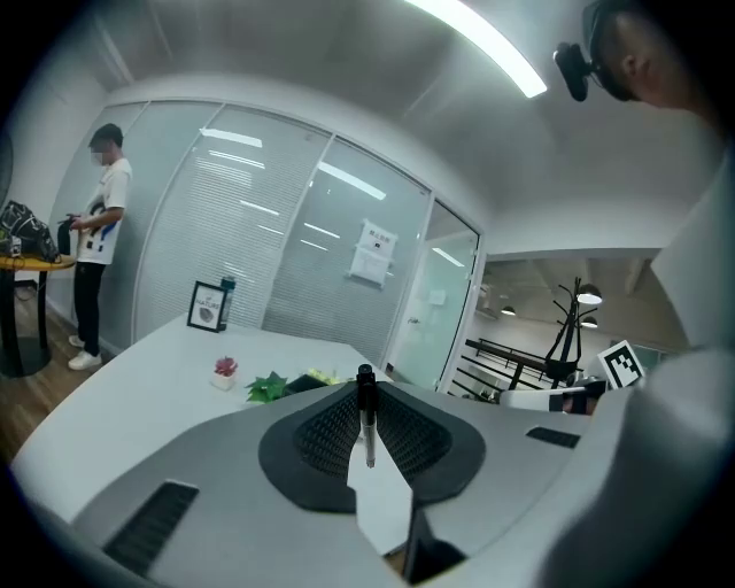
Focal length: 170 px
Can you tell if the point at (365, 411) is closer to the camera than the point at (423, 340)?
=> yes
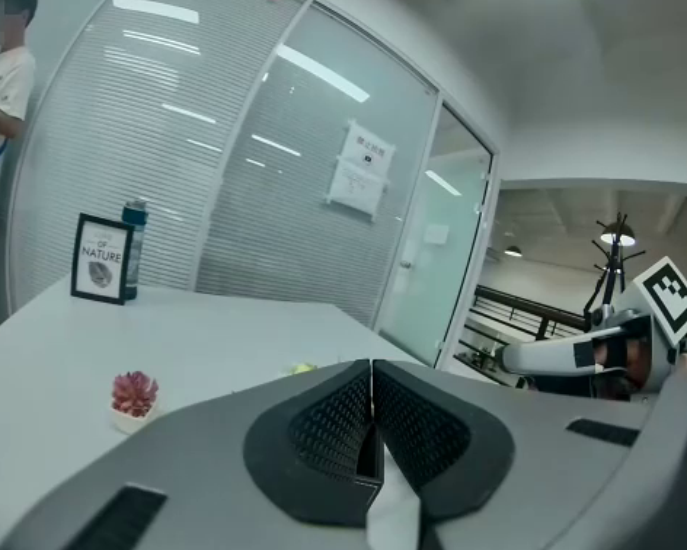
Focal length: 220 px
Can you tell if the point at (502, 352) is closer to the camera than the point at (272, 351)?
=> yes
